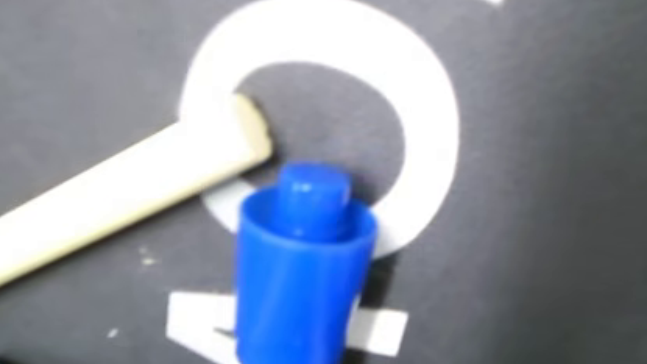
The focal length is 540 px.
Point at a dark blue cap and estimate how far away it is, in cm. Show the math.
Location: (307, 236)
Edge pixels: (238, 266), (362, 285)
Apparent size = √((362 − 238)² + (285 − 266)²) = 125 px
Actual size ≈ 1.6 cm
Depth = focal length × actual size ÷ apparent size = 540 × 1.6 ÷ 125 = 6.9 cm
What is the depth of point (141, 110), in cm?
7.9
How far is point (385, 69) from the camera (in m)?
0.07
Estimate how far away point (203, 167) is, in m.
0.07
